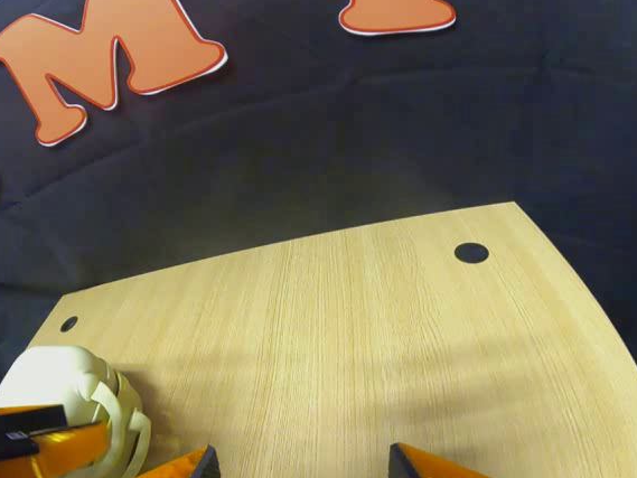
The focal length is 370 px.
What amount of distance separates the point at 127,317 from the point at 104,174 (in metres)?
0.33

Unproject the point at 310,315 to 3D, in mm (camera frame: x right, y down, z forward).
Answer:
(-11, 126, 518)

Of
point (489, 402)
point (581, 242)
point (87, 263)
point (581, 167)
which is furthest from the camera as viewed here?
point (87, 263)

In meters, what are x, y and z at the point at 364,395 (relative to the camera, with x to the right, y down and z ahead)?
(0.056, 0.202, 0.377)

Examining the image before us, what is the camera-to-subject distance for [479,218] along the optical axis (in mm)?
612

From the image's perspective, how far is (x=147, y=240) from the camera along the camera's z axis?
2.236ft

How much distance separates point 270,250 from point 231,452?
17.04 inches

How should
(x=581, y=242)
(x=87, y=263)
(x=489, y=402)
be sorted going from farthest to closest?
(x=87, y=263), (x=581, y=242), (x=489, y=402)

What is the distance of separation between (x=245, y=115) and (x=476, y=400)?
1.731ft

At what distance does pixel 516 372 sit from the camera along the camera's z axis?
348mm

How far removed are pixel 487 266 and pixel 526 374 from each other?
21.0 centimetres

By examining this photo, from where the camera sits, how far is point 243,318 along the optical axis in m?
0.55

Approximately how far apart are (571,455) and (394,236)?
0.48 m

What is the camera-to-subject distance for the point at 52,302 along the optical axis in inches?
30.71

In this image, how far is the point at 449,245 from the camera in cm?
57.1

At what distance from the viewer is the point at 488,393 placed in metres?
0.34

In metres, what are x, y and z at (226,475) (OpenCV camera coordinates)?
(-0.101, 0.296, 0.313)

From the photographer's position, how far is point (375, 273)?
0.56m

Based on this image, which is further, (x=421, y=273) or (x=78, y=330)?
(x=78, y=330)

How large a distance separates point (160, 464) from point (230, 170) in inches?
20.08

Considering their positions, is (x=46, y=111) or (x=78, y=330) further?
(x=78, y=330)

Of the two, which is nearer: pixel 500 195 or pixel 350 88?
pixel 350 88

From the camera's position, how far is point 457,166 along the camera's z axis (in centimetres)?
57.5
